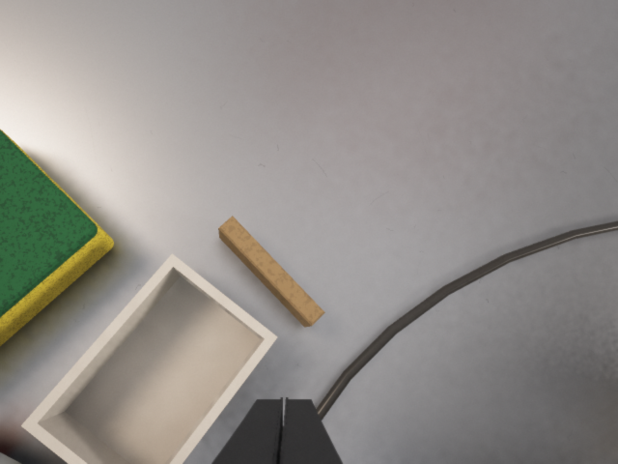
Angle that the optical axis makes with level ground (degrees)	74
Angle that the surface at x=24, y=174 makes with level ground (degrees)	0
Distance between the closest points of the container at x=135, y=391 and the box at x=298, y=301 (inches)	0.6
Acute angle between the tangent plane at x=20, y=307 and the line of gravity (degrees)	1
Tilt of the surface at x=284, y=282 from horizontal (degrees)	0
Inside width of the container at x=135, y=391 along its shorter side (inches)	1.8
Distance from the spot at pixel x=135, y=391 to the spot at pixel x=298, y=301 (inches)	3.1
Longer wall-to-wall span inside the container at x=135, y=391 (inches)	2.8
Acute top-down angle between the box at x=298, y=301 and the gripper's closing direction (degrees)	45
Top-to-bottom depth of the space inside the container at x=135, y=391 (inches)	1.1
